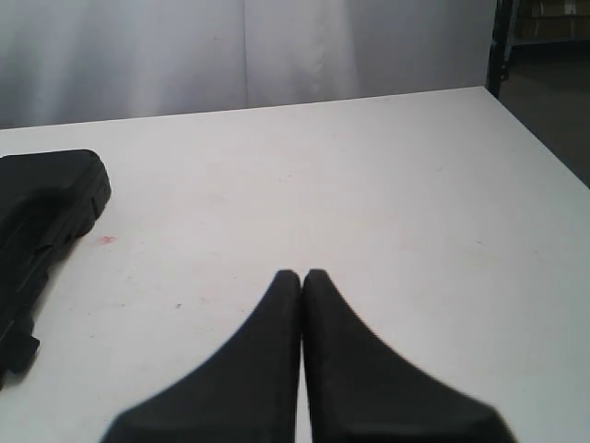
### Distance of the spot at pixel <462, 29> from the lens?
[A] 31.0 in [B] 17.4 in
A

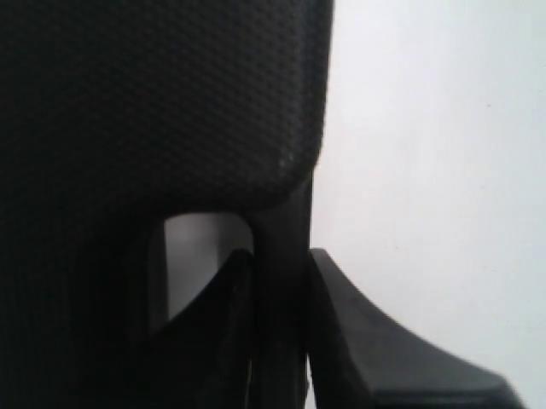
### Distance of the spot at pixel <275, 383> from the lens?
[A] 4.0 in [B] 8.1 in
A

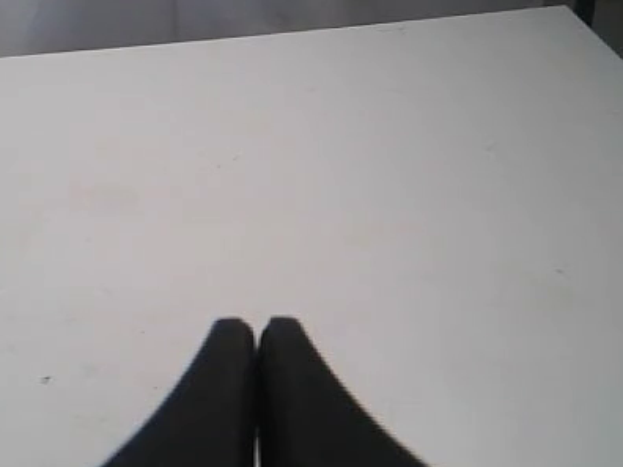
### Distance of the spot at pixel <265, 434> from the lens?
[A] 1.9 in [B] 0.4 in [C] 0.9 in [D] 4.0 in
D

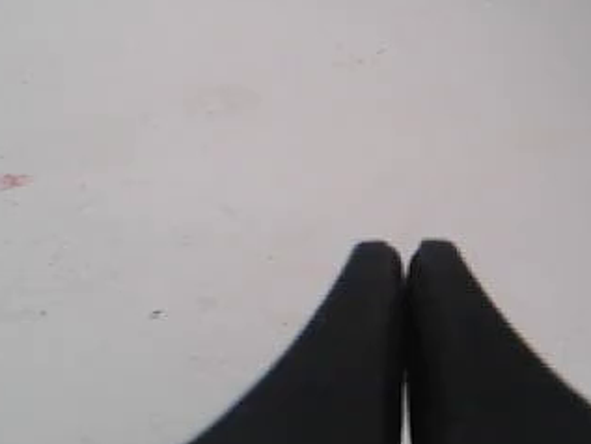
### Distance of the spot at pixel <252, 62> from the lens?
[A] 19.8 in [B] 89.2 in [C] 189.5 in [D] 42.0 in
A

